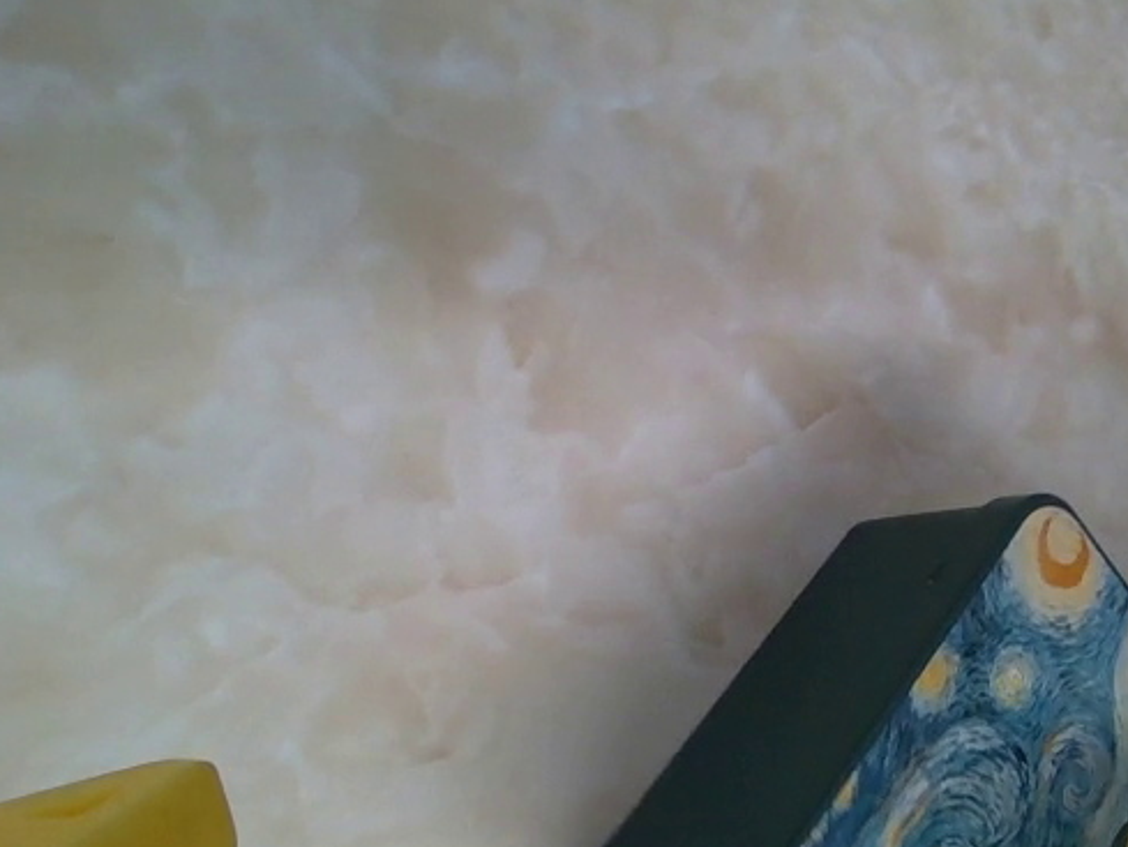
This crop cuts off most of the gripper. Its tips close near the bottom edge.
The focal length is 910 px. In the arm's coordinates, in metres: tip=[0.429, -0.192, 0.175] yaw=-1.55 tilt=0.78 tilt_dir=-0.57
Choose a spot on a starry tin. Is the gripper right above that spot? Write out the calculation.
Starry tin: pixel (882, 838)
Going straight down, the gripper lands at: (377, 705)
Gap right in the picture ≈ 0.096 m
Gap up in the picture ≈ -0.026 m
Picture right, in the arm's axes = (cos(yaw), sin(yaw)) = (cos(-1.55), sin(-1.55)) = (0.021, -1.000)
Picture up, in the arm's axes = (-sin(yaw), cos(yaw)) = (1.000, 0.021)
Move = gap right · picture right + gap up · picture up = 0.096 · (0.021, -1.000) + (-0.026) · (1.000, 0.021) = (-0.024, -0.097) m
Target = tip + move = (0.429, -0.192) + (-0.024, -0.097) = (0.405, -0.289) m
Length of the move = √((-0.024)² + (-0.097)²) = 0.100 m
Lined up (within 0.02 m)? 0.100 ≥ 0.02, so no
